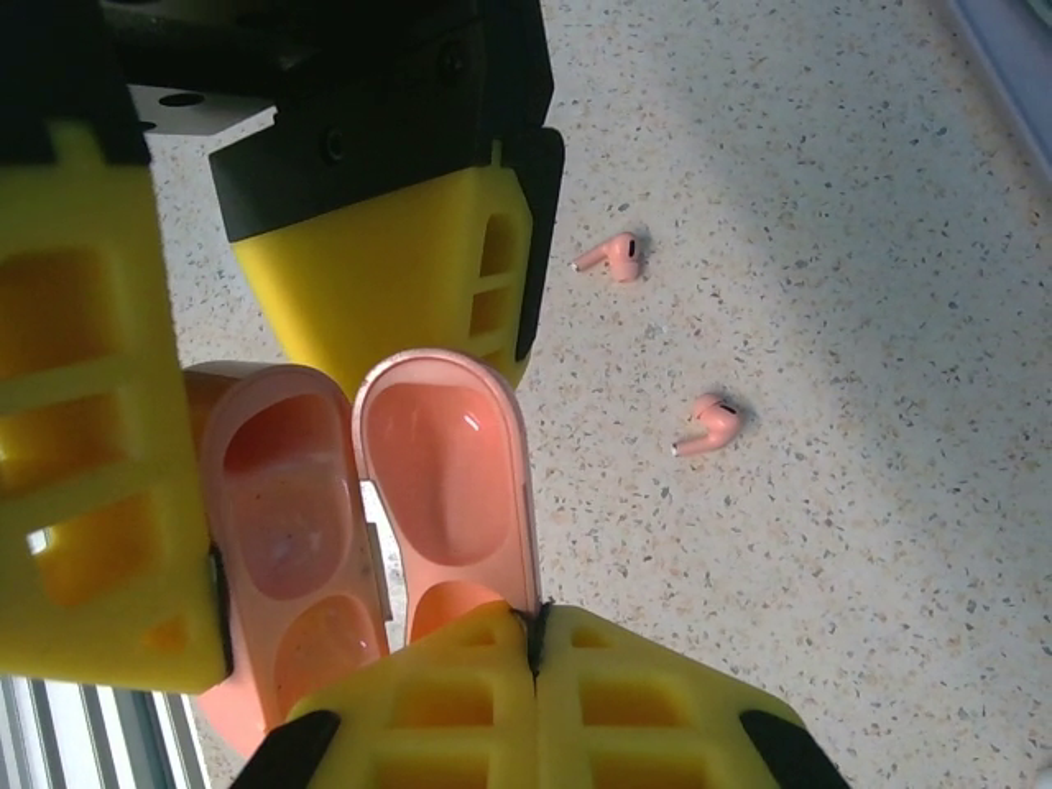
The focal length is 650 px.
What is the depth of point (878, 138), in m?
0.287
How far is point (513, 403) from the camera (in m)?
0.077
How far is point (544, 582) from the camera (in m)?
0.286
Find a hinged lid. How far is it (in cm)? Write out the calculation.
Position in the image: (447, 477)
Endpoints: (418, 350), (479, 602)
Size in the image = √((479 - 418)² + (602 - 350)²) = 259 px
Physical size ≈ 3.4 cm
Depth = focal length · physical size / size in the image = 650 · 3.4 / 259 = 8.5 cm
